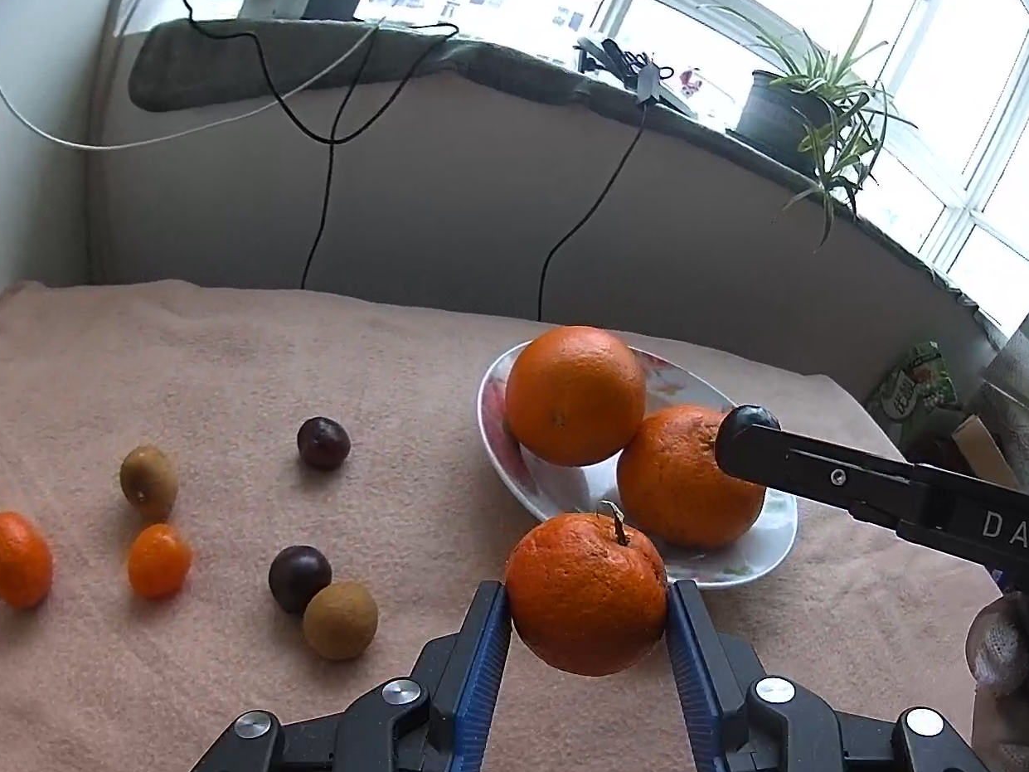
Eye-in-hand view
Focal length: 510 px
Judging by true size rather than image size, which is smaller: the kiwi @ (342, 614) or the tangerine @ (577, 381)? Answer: kiwi
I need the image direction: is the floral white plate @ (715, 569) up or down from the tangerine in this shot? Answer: down
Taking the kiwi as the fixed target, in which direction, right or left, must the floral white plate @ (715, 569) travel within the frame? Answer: left
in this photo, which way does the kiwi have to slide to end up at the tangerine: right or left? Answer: right
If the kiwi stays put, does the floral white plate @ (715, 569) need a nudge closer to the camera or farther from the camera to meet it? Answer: closer
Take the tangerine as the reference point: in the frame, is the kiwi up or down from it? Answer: down
